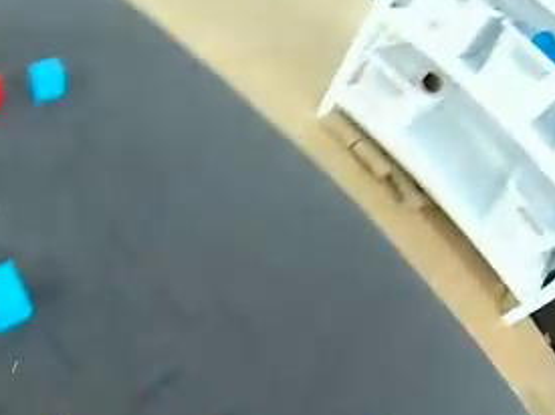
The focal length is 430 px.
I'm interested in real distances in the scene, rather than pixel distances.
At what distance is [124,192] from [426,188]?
4.482 feet

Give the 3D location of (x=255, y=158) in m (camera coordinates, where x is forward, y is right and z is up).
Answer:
(0.418, -0.021, 0.049)

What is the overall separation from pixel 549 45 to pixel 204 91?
50.54 inches

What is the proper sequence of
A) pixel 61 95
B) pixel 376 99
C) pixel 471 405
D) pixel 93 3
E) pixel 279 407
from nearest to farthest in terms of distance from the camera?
1. pixel 279 407
2. pixel 471 405
3. pixel 61 95
4. pixel 93 3
5. pixel 376 99

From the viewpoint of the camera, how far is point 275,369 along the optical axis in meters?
0.29

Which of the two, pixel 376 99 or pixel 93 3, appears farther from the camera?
pixel 376 99

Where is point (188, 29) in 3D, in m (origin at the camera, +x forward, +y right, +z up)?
(1.865, -0.393, 0.858)

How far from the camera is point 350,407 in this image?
0.29 meters

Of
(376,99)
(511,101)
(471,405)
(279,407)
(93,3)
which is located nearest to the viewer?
(279,407)

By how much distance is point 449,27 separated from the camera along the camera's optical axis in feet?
4.06

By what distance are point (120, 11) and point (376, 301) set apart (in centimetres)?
49.8

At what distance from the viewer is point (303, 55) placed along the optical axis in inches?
79.29

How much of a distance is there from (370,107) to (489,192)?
0.58 metres

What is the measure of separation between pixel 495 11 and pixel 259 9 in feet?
4.58

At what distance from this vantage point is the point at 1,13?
0.46 m

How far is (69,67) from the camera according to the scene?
1.394ft

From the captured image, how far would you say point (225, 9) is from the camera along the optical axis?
2.08 m

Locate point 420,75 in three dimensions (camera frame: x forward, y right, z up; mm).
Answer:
(1474, 529, 504)

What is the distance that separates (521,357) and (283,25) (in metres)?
1.93

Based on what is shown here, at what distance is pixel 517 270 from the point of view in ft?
4.57

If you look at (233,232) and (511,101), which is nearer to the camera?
(233,232)

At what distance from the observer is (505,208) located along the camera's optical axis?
136.4 cm

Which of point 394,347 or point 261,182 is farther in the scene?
point 261,182
